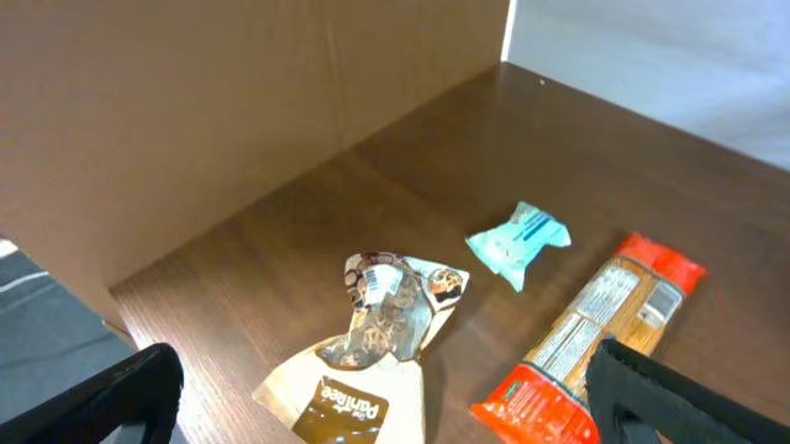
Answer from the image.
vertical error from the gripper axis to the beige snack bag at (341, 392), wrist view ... 22 centimetres down
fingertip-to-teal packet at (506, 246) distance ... 38 centimetres
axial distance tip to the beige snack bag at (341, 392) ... 19 centimetres
